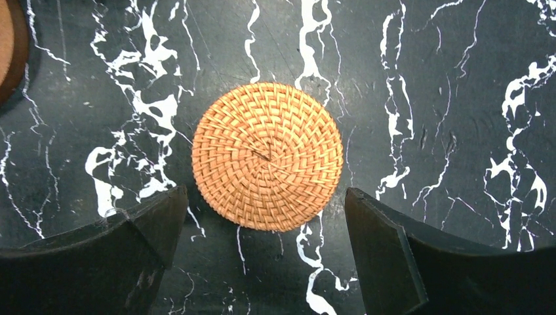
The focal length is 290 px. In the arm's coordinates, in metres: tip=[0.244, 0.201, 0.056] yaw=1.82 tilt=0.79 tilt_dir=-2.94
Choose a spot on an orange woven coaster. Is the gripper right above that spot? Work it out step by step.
Orange woven coaster: pixel (267, 157)
Spot straight below the gripper: (263, 183)
Gap right in the image ≈ 0.003 m
Gap up in the image ≈ 0.017 m
Image right, in the arm's axes = (cos(yaw), sin(yaw)) = (cos(1.82), sin(1.82)) = (-0.247, 0.969)
Image up, in the arm's axes = (-sin(yaw), cos(yaw)) = (-0.969, -0.247)
Move = gap right * image right + gap up * image up = 0.003 * (-0.247, 0.969) + 0.017 * (-0.969, -0.247) = (-0.017, -0.001) m
New position = tip + move = (0.244, 0.201) + (-0.017, -0.001) = (0.227, 0.200) m
Length of the move = sqrt((-0.017)^2 + (-0.001)^2) = 0.017 m
Lined up (within 0.02 m)? 0.017 < 0.02, so yes
